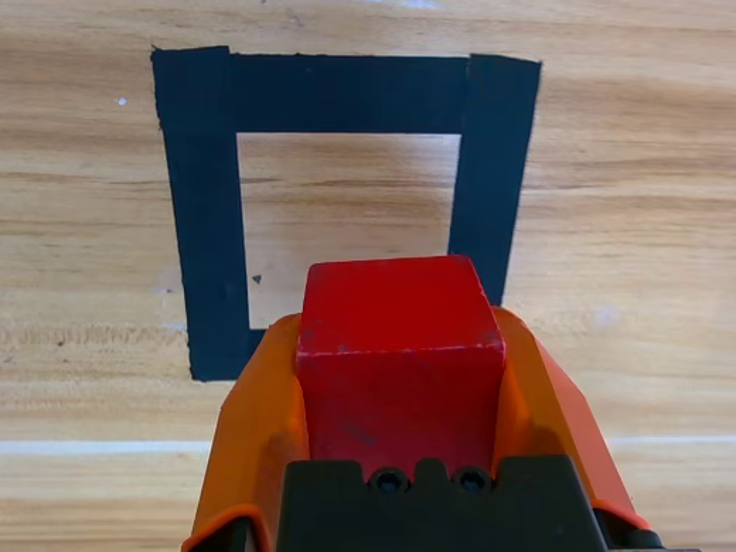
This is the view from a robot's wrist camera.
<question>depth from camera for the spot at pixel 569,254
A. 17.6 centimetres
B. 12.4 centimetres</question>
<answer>A</answer>
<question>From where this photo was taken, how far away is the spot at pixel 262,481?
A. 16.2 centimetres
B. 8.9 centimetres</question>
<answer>B</answer>
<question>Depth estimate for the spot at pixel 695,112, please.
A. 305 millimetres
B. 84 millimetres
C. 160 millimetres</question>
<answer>C</answer>
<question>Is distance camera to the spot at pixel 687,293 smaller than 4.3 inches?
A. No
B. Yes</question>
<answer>A</answer>
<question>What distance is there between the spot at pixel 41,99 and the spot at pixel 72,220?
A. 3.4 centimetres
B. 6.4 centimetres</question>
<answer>A</answer>
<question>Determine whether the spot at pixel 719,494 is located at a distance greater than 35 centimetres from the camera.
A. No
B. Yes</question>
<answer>A</answer>
